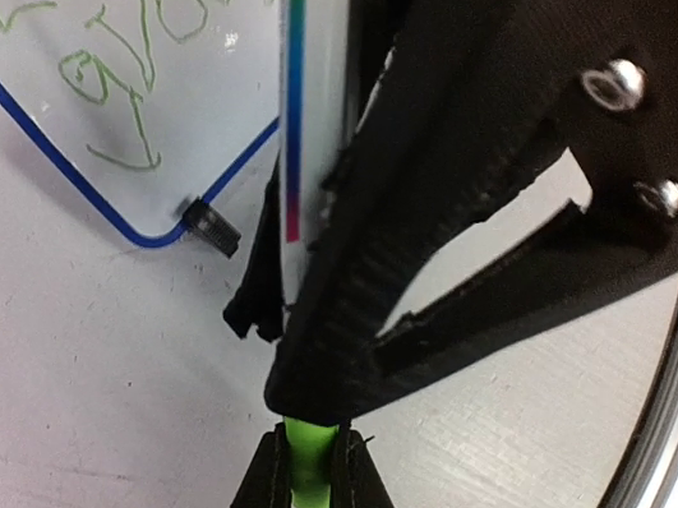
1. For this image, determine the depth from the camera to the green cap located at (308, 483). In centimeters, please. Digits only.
8.9
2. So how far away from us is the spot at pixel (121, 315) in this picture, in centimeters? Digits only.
22.6
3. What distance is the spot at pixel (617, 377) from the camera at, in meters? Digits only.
0.206
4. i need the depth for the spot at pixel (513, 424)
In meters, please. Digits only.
0.200
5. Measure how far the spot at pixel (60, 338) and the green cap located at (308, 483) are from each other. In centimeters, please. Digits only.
20.6
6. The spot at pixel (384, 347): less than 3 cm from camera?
No
